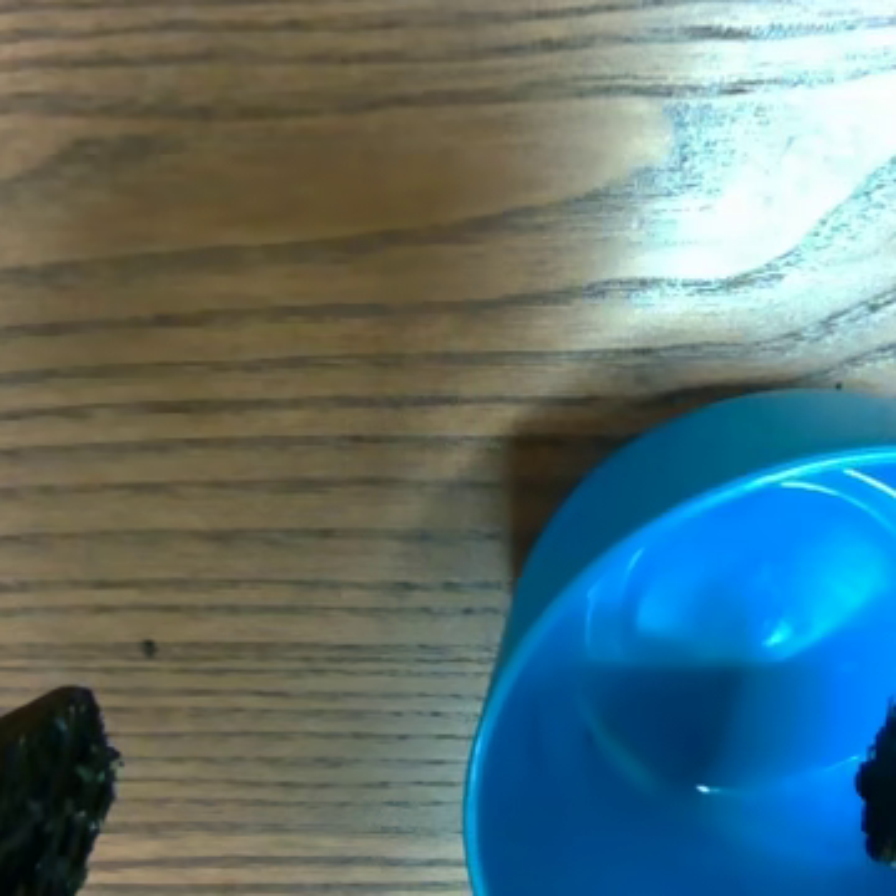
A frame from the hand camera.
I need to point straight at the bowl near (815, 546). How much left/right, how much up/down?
48 mm to the right, 5 mm up
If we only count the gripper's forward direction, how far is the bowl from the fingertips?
Roughly 34 mm
